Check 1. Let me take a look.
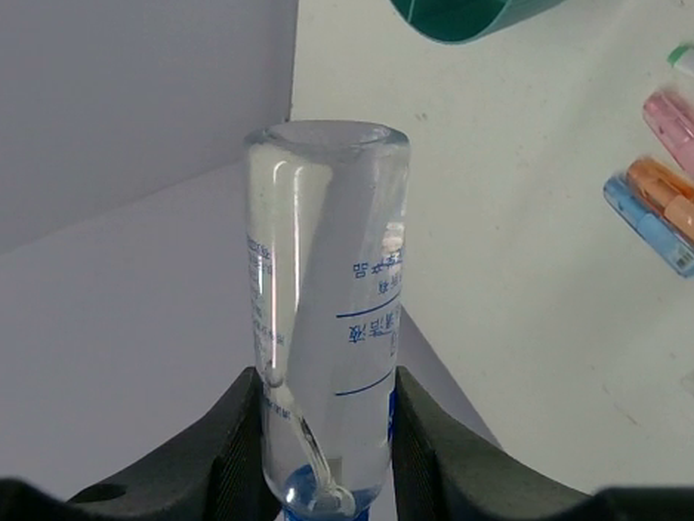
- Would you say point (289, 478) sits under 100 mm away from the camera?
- nope
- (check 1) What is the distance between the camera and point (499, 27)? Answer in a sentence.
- Point (499, 27) sits 338 mm from the camera.
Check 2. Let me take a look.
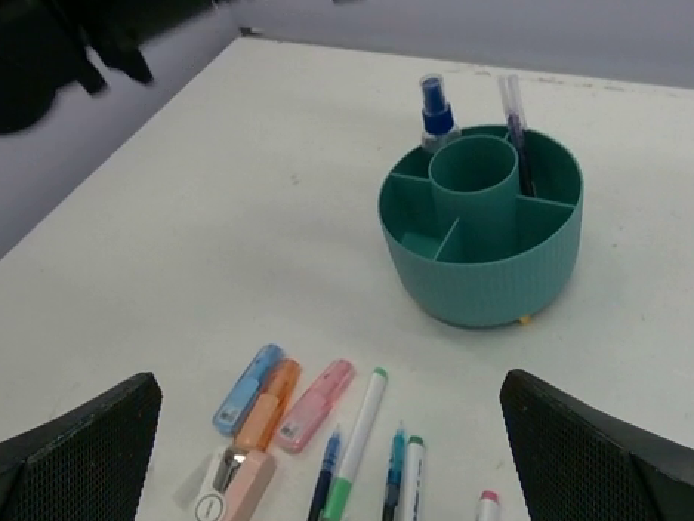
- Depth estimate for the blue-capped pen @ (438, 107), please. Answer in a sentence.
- From the lens, the blue-capped pen @ (438, 107) is about 436 mm away.
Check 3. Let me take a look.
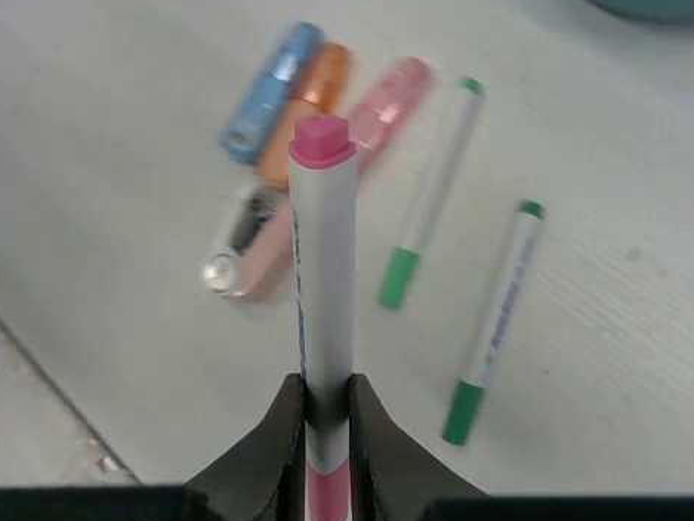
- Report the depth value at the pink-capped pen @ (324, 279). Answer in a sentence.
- The distance from the camera to the pink-capped pen @ (324, 279) is 117 mm.
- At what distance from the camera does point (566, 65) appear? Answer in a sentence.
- Point (566, 65) has a depth from the camera of 293 mm.
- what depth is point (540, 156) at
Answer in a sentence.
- Point (540, 156) sits 290 mm from the camera.
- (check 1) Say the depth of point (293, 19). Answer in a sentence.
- Relative to the camera, point (293, 19) sits at a depth of 775 mm.
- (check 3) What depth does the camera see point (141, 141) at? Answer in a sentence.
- Looking through the camera, point (141, 141) is about 367 mm away.
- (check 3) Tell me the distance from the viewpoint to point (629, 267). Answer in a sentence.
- Point (629, 267) has a depth from the camera of 270 mm.
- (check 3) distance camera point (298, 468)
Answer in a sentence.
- The distance from the camera to point (298, 468) is 100 mm.
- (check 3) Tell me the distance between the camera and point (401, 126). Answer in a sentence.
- The depth of point (401, 126) is 314 mm.
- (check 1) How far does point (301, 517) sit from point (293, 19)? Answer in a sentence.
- Measured in 3D, the distance from point (293, 19) to point (301, 517) is 745 mm.
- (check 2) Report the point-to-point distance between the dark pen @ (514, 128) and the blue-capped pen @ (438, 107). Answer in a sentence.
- The vector from the dark pen @ (514, 128) to the blue-capped pen @ (438, 107) has a length of 69 mm.
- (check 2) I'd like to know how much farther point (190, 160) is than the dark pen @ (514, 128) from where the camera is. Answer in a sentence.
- The depth of point (190, 160) exceeds that of the dark pen @ (514, 128) by 272 mm.
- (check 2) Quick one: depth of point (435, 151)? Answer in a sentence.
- The distance from the camera to point (435, 151) comes out to 463 mm.
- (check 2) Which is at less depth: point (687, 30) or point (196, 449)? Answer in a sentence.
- In the comparison between point (687, 30) and point (196, 449), the closer to the camera is point (196, 449).
